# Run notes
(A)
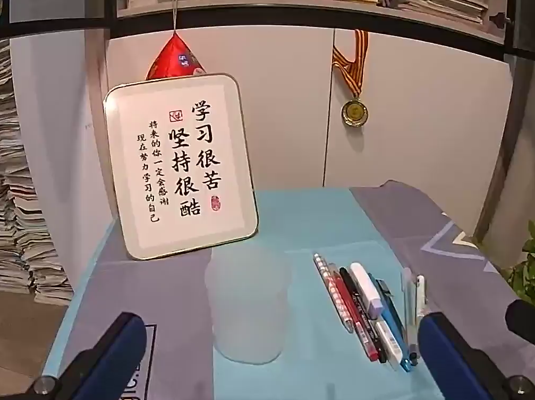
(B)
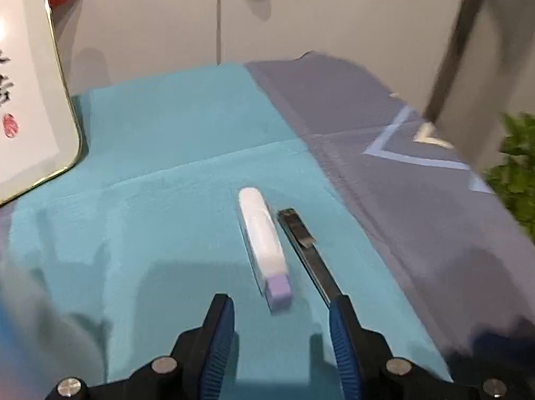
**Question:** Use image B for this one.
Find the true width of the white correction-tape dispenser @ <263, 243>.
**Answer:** ~19 millimetres

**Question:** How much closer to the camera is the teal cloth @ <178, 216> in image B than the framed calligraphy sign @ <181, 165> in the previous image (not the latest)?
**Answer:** 209 millimetres

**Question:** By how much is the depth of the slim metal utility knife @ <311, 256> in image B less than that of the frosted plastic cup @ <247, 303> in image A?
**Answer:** 47 millimetres

